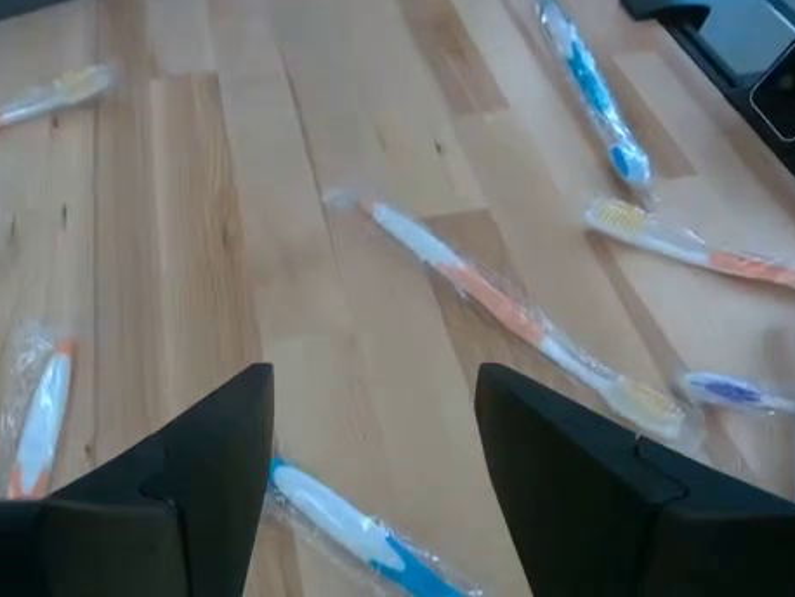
### How far apart are the jaw tips and the white-and-orange toothbrush at (89, 82), in millimetres? Leave out the unit.
323

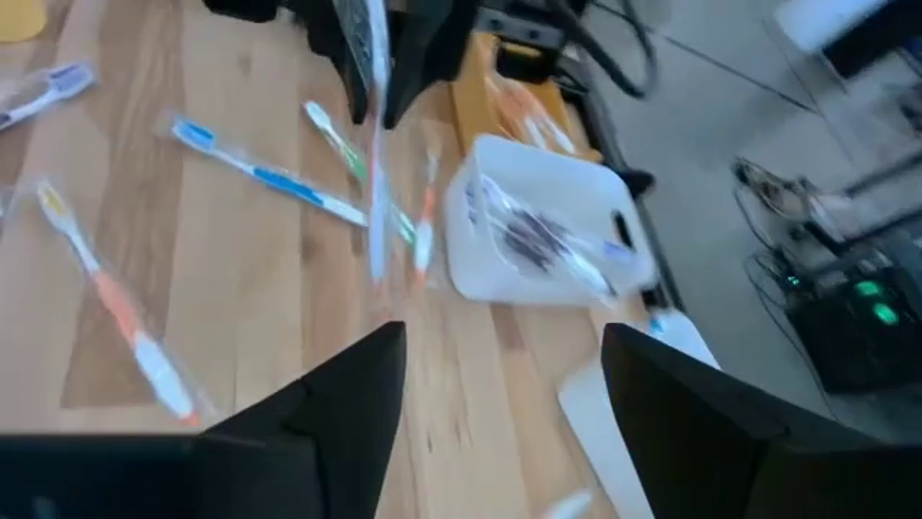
### How far apart are the jaw tips and the orange-and-white toothbrush at (170, 391), in millimetres? Leave out the unit.
268

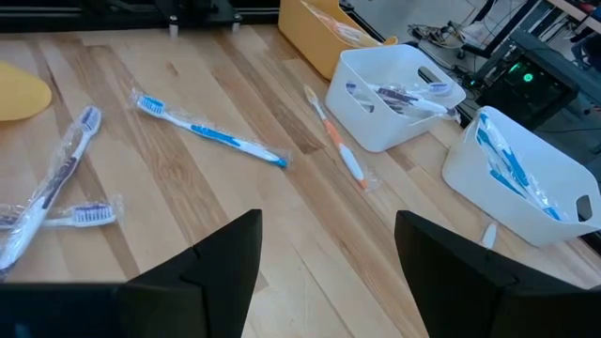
### How far apart are the jaw tips and the white toothbrush at (32, 217), in millimetres? Leave out the unit.
253

